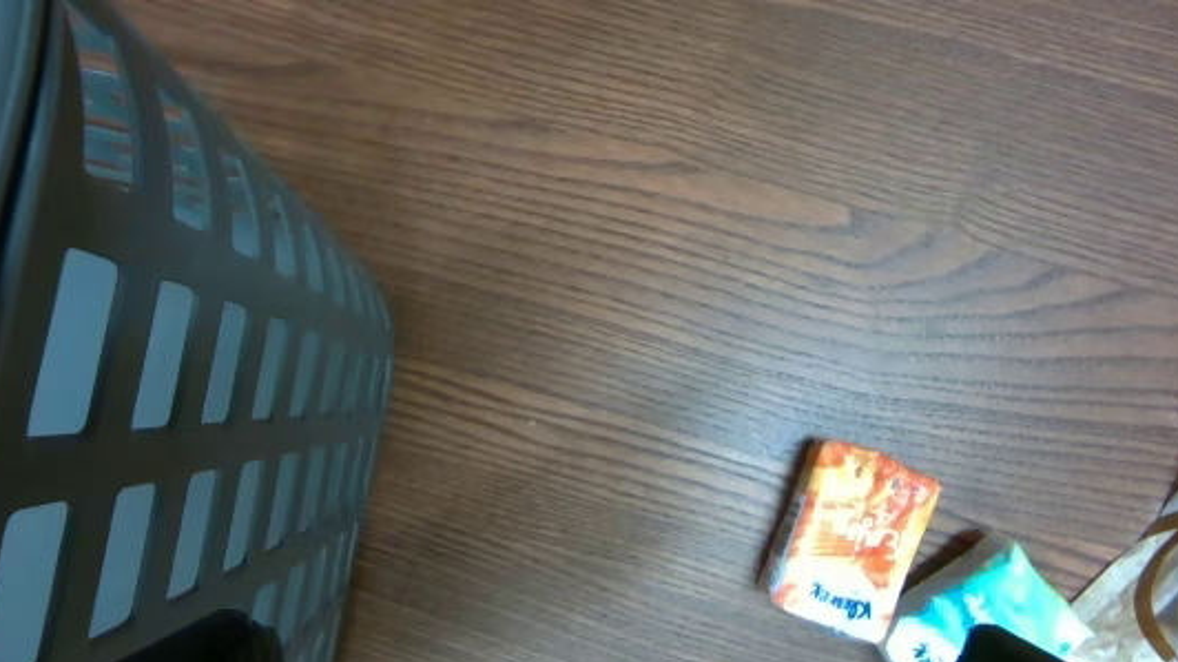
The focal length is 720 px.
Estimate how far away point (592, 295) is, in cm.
33.6
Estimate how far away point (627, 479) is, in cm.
33.4
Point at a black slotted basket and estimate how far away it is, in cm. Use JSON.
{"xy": [147, 373], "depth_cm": 12.1}
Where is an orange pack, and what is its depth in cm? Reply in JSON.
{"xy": [864, 501], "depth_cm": 30.6}
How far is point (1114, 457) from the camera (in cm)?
32.9
